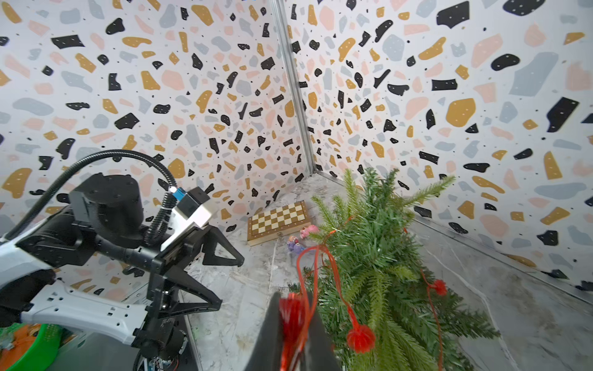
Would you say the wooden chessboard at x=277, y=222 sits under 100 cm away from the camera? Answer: yes
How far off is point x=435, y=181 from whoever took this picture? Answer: Roughly 61 cm.
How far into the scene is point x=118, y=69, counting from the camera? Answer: Close to 56 cm.
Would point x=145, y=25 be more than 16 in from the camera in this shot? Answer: yes
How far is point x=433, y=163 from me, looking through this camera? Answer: The camera is 59 cm from point x=433, y=163.
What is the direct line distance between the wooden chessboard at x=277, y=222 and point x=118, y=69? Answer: My estimate is 64 cm.
